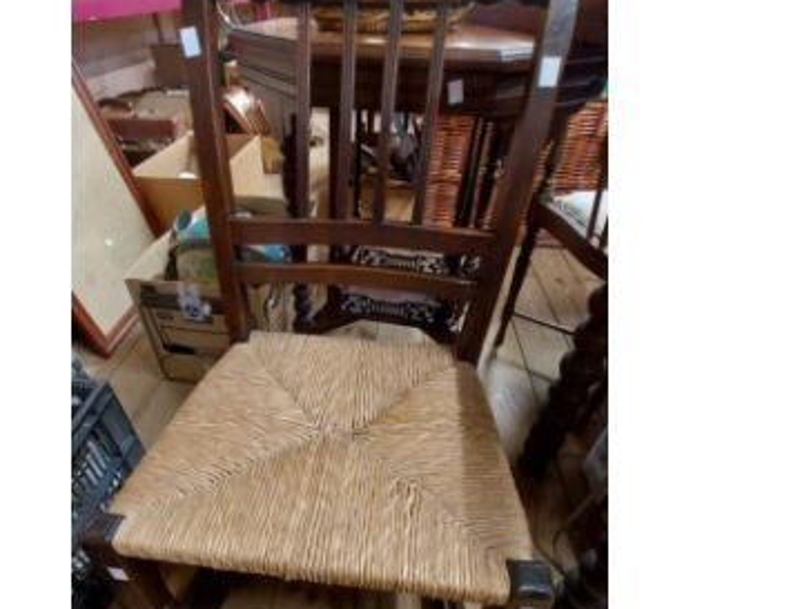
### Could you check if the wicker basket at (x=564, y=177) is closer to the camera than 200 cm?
yep

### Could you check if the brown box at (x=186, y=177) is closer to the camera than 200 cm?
yep

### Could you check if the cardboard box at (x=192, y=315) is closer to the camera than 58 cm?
nope

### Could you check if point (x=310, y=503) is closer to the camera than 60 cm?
yep

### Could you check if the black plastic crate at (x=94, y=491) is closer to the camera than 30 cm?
nope

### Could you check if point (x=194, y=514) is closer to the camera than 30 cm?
nope

